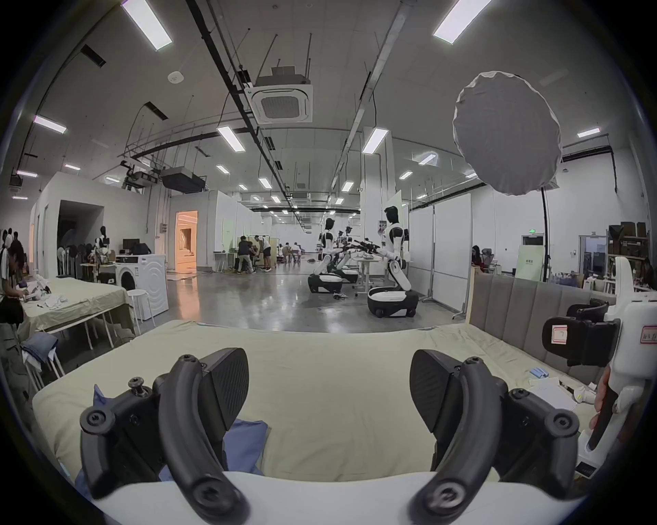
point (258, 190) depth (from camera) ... 818.5cm
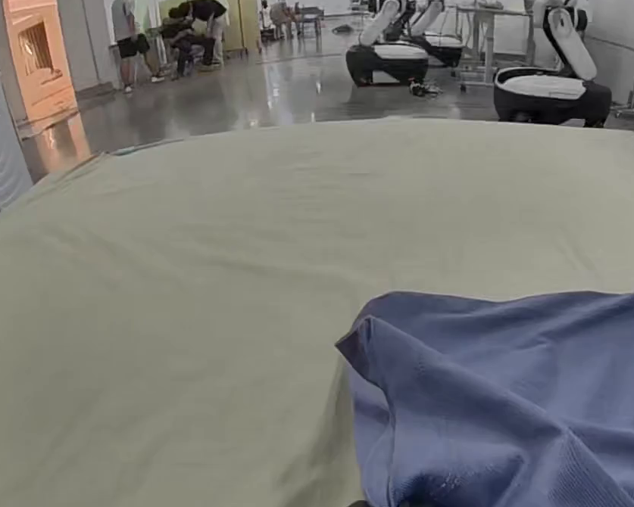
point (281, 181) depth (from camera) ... 70.2cm
